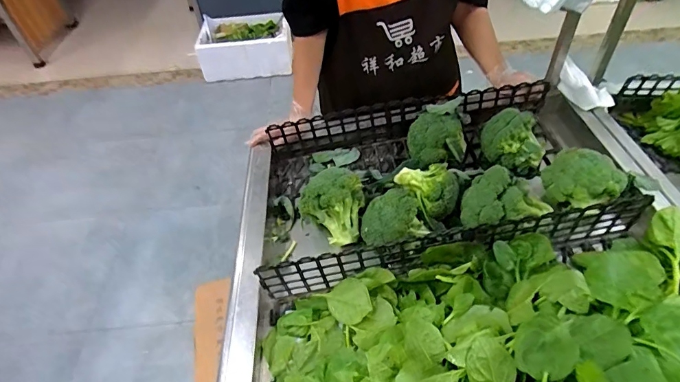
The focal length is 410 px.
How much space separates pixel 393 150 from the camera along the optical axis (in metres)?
1.024

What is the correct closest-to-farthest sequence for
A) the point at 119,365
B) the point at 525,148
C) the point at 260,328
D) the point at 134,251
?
1. the point at 260,328
2. the point at 525,148
3. the point at 119,365
4. the point at 134,251

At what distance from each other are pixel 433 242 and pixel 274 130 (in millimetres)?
482

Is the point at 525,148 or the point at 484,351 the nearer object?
the point at 484,351

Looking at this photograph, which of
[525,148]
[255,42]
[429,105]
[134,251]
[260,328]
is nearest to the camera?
[260,328]

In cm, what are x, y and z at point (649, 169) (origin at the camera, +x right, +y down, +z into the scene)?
(59.1, -4.1, 77.9)

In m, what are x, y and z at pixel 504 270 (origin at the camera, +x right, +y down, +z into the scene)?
(0.286, 0.138, 0.709)

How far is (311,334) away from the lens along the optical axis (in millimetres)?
700

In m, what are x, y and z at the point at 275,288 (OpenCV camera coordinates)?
(-0.120, 0.180, 0.754)

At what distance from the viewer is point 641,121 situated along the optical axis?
964mm

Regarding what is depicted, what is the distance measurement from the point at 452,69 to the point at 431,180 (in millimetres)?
444

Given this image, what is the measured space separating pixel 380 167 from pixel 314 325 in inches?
16.17

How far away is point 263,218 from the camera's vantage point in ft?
2.827

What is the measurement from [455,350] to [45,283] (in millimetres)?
1977

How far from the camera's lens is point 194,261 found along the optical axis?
5.544 ft

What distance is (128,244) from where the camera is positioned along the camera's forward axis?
1836mm

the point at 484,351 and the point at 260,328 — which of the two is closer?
the point at 484,351

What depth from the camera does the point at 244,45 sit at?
248.8 cm

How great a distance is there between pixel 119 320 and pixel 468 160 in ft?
4.962

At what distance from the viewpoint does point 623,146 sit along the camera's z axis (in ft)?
2.750

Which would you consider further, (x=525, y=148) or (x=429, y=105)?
(x=429, y=105)

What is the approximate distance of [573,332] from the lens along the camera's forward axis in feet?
1.934

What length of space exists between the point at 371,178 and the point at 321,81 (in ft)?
0.978
